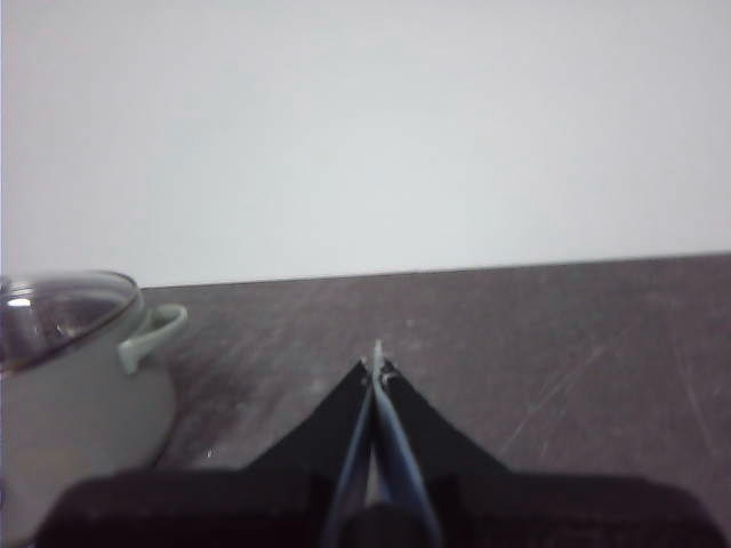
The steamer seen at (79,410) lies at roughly 13.3 inches from the camera.
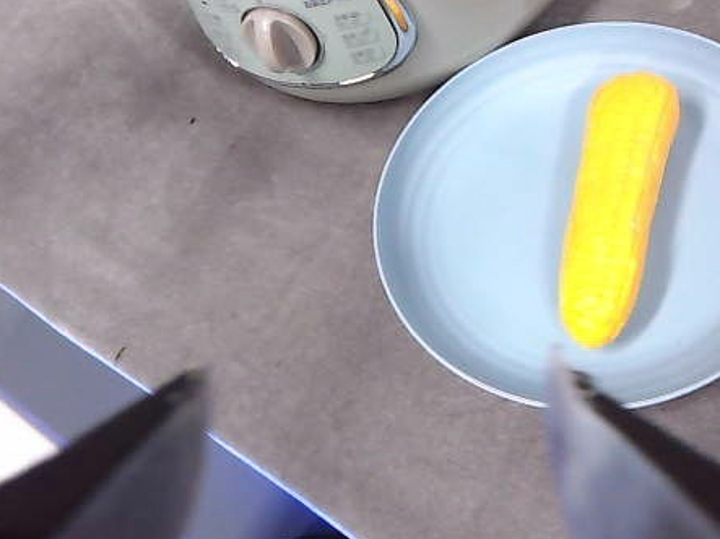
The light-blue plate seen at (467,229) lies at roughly 14.6 inches from the camera.
